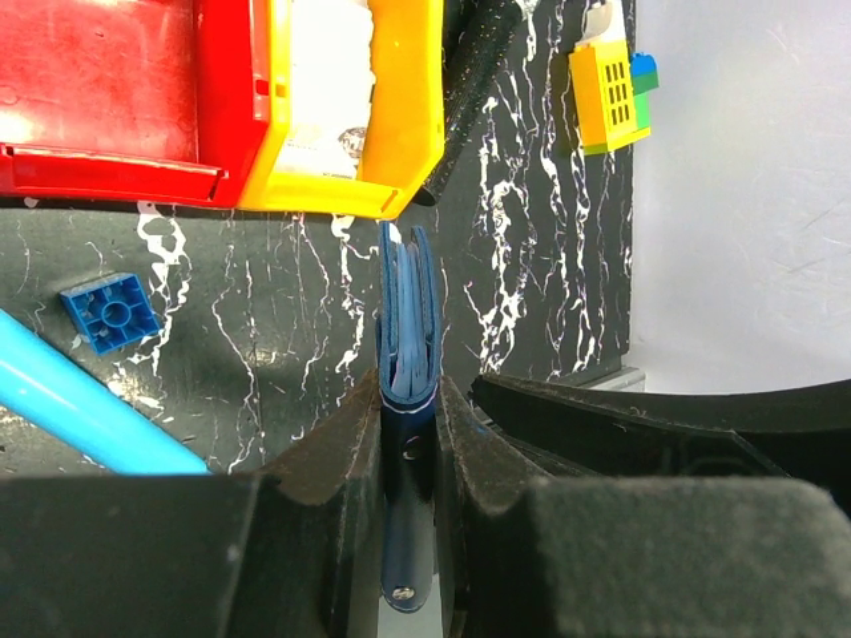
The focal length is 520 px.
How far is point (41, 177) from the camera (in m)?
0.236
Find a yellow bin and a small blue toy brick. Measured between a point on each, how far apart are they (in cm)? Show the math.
Yellow bin: at (403, 149), depth ~ 35.6 cm
Small blue toy brick: at (111, 311), depth ~ 26.5 cm
Difference in the image plane ~ 18.6 cm
Depth difference = 35.6 - 26.5 = 9.1 cm
Straight-line distance = sqrt(difference in the image plane**2 + depth difference**2) = sqrt(18.6**2 + 9.1**2) = 20.7 cm
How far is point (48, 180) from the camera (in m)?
0.238
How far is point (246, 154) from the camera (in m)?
0.278
